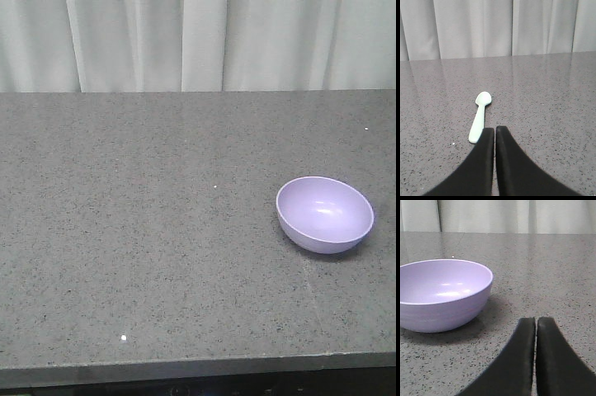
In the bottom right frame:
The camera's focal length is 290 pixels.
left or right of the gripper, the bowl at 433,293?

Left

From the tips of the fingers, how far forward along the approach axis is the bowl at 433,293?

~25.7 centimetres

